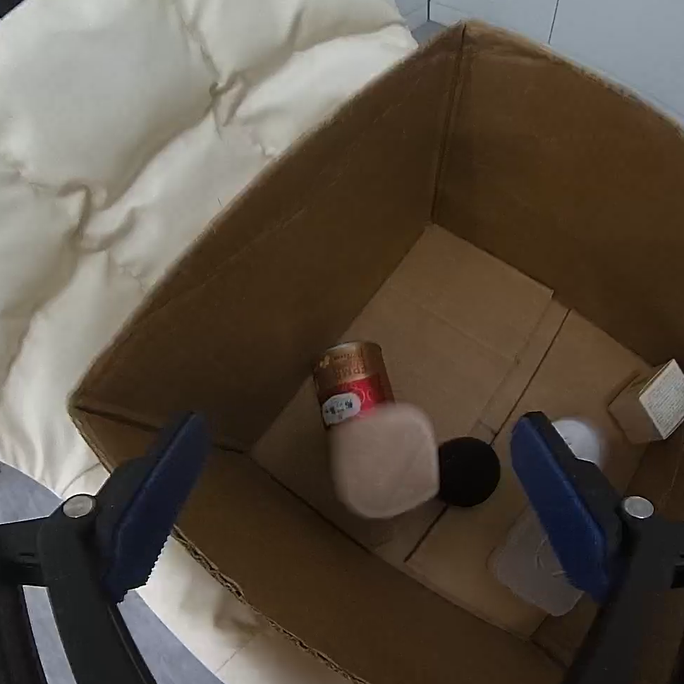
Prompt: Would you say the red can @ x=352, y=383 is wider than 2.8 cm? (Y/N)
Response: Y

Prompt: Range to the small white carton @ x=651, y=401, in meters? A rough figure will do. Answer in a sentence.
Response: The z-distance from the camera to the small white carton @ x=651, y=401 is 0.27 m.

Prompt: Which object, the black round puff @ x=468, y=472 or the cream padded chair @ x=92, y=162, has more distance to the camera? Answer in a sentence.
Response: Of the black round puff @ x=468, y=472 and the cream padded chair @ x=92, y=162, the more remote from the camera is the black round puff.

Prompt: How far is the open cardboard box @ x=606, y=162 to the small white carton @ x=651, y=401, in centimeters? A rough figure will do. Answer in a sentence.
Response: Between the open cardboard box @ x=606, y=162 and the small white carton @ x=651, y=401, the distance is 18 cm.

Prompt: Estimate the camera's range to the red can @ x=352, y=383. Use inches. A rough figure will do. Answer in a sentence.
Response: The camera is separated from the red can @ x=352, y=383 by 11 in.

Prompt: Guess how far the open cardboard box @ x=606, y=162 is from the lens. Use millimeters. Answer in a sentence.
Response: The distance from the camera to the open cardboard box @ x=606, y=162 is 221 mm.

